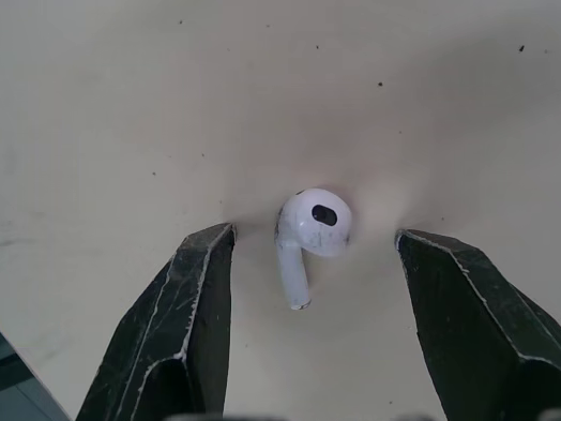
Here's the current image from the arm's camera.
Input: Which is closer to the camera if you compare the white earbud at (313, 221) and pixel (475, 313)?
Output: Pixel (475, 313).
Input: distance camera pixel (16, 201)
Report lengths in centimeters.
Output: 11.5 cm.
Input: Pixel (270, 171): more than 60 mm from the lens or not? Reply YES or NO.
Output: YES.
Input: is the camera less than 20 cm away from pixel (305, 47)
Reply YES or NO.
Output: YES.
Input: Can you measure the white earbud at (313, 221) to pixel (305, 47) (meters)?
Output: 0.040 m.
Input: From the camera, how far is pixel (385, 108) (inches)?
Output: 3.8 in.
